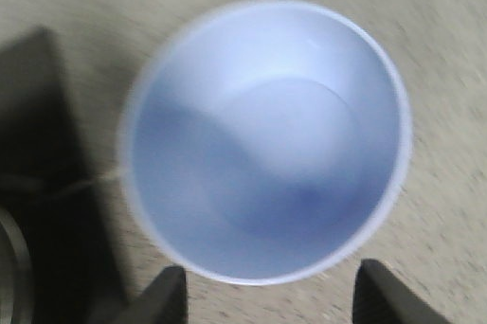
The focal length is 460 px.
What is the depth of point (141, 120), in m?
0.26
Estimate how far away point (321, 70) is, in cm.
28.4
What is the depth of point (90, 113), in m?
0.35
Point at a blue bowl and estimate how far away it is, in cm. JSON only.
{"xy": [266, 137], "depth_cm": 30.2}
